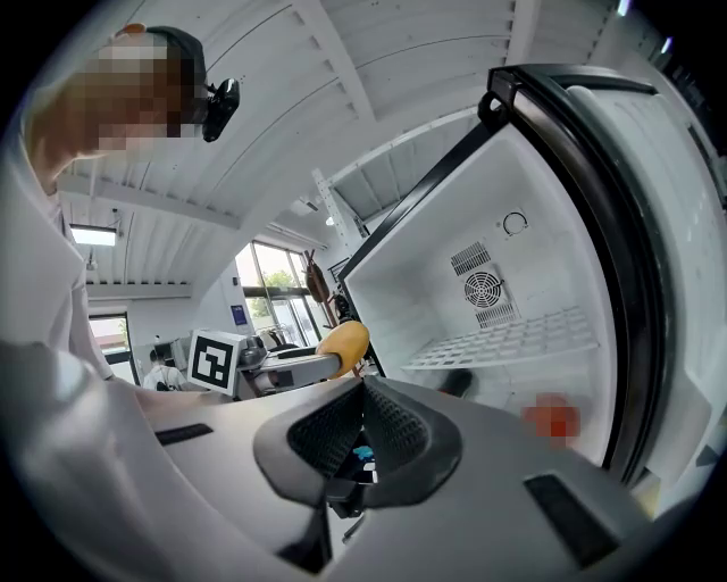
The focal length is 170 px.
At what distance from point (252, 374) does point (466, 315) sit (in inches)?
17.33

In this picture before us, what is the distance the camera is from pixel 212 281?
2.207m

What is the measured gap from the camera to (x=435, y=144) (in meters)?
0.771

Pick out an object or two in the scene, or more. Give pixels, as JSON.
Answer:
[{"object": "wire shelf", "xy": [512, 338]}]

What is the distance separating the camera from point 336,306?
2.788m

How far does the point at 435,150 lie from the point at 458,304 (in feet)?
3.274

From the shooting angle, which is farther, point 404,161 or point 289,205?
point 289,205

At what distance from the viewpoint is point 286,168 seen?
1492mm

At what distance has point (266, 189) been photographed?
1.612m

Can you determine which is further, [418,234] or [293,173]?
[293,173]

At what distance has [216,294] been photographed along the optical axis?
2.806m

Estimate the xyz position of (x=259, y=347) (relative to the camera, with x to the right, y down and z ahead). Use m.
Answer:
(-0.152, 0.081, 0.221)

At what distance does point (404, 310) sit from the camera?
43.4 cm

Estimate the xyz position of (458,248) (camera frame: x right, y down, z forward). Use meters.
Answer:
(0.216, -0.099, 0.359)

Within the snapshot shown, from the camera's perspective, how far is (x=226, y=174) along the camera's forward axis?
47.12 inches

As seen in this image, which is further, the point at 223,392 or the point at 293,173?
the point at 293,173

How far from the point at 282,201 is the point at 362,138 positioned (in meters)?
1.074

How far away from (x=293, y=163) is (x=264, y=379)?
6.663 ft
